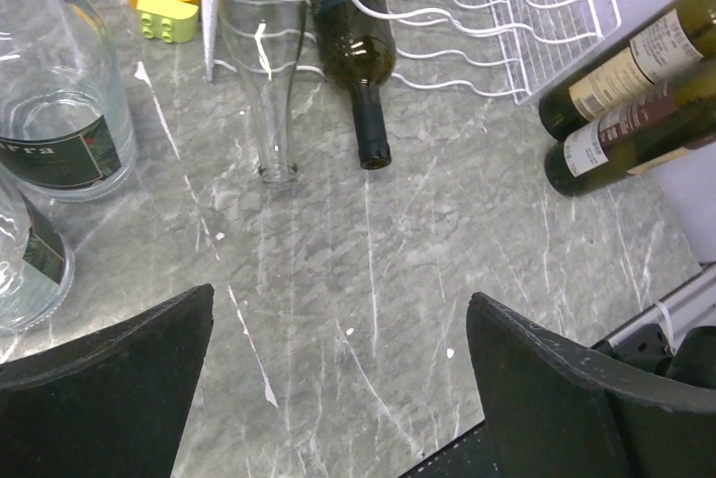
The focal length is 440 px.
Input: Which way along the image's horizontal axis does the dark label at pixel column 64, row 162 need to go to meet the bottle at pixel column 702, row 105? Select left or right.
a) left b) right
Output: b
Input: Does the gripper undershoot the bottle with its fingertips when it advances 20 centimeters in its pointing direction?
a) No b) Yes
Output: b
